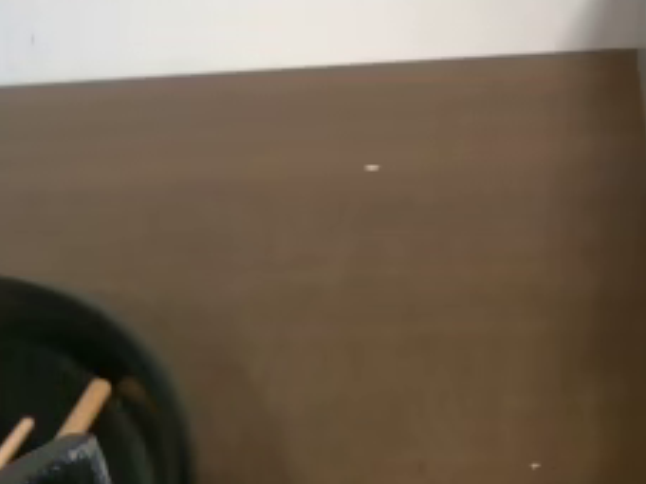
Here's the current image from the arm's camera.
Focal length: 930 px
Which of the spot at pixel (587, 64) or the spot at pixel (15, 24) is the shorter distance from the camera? the spot at pixel (587, 64)
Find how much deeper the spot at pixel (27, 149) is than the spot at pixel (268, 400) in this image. around 9 in
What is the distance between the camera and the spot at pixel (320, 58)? around 26 in
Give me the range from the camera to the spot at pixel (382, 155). around 21 in
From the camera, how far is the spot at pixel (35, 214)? around 22 in
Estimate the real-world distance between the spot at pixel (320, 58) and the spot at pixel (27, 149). around 8 in
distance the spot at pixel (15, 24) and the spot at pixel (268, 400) around 16 in
